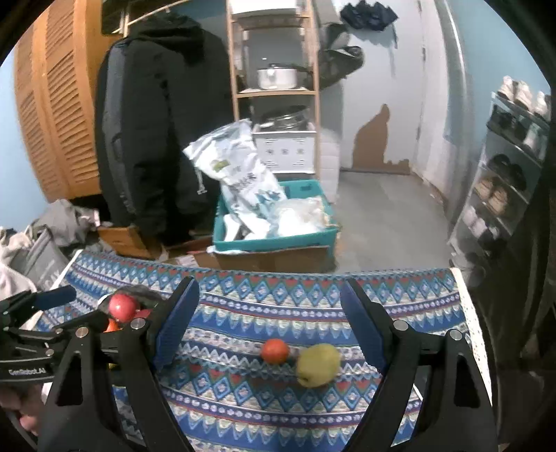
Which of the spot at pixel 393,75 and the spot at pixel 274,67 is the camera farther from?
the spot at pixel 393,75
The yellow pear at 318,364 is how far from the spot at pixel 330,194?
~108.8 cm
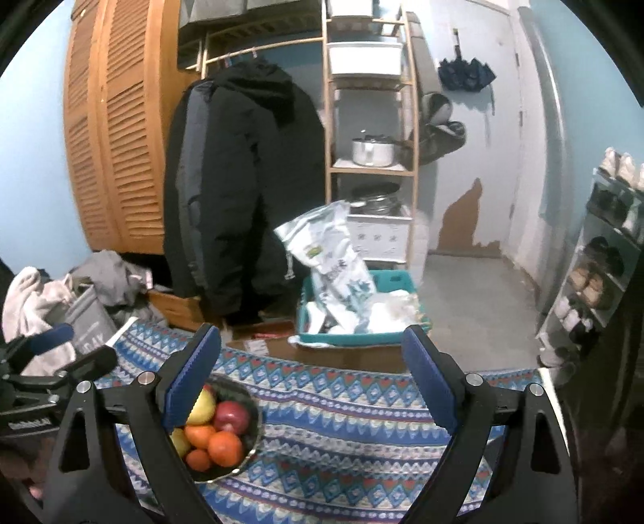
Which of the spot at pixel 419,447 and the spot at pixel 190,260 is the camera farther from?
the spot at pixel 190,260
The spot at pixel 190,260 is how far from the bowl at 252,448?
~57.8 cm
